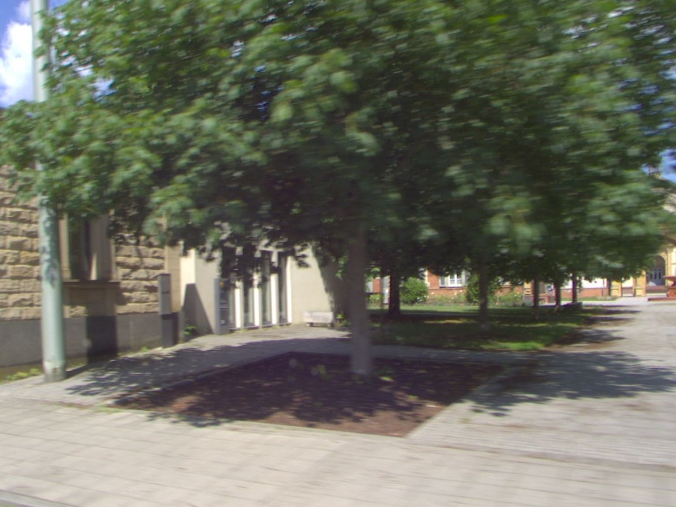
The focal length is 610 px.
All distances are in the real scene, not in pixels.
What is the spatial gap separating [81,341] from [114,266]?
1.65 metres

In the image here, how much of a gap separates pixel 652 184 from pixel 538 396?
2833 millimetres

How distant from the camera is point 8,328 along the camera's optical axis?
9.69 meters

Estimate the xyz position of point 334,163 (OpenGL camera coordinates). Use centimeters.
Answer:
(-4, 78, -561)

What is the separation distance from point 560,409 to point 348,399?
2.42m

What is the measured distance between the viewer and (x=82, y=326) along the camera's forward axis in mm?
11113

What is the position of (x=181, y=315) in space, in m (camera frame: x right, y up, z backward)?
(-3.62, -1.38, -13.64)

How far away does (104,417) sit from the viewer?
22.9 ft

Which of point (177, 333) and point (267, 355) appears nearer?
point (267, 355)

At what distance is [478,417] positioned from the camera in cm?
662

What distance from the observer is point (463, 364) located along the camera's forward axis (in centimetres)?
1092

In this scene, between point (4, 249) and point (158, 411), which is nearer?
point (158, 411)

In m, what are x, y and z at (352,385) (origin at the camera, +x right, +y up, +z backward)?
(0.18, -1.69, -8.02)

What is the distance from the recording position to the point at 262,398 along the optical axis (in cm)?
786

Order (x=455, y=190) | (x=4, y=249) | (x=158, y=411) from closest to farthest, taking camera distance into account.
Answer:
(x=455, y=190) < (x=158, y=411) < (x=4, y=249)

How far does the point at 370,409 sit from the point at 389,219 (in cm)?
215

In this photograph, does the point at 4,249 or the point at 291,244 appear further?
the point at 4,249

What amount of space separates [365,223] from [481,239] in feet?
3.97

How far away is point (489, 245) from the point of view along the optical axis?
256 inches

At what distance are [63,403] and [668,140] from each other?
7716mm

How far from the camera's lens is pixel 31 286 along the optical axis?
10.2 meters

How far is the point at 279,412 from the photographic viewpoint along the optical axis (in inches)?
276

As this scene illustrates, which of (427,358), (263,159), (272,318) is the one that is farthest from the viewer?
(272,318)
